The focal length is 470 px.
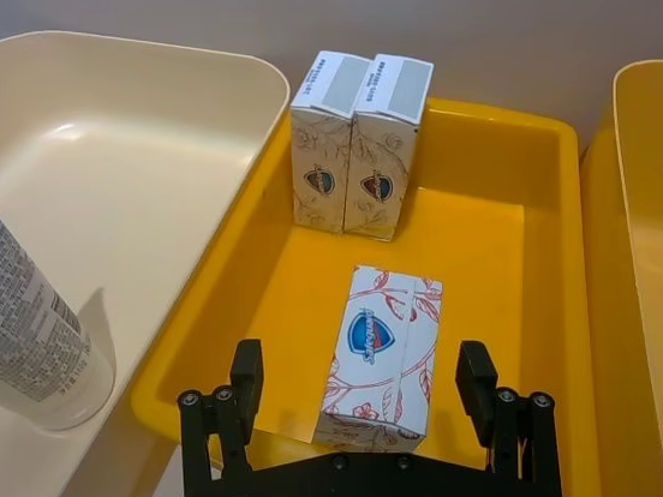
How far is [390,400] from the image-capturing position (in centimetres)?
15.2

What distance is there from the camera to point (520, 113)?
1.000ft

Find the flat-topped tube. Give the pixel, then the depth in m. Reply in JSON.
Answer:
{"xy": [11, 298], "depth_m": 0.194}

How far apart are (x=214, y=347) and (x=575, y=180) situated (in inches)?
8.54

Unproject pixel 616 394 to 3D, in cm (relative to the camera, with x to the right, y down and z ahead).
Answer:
(10.1, 5.2, 16.5)

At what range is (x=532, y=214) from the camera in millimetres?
322

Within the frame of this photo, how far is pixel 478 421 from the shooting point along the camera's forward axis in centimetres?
14.7

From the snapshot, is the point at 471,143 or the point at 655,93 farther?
the point at 471,143

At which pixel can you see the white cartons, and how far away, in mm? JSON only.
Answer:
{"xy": [389, 153], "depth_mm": 263}

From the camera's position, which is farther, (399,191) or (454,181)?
(454,181)

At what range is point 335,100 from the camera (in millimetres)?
258

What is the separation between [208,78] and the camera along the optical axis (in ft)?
1.163

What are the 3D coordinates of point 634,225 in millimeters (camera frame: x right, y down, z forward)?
(211, -16, 325)

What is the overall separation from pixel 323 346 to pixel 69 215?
0.220 metres

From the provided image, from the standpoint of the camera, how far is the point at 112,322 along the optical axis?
0.292 metres

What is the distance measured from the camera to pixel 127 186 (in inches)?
14.51

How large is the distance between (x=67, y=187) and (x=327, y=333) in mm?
242

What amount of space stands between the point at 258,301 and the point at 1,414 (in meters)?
0.153

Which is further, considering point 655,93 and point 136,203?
point 136,203
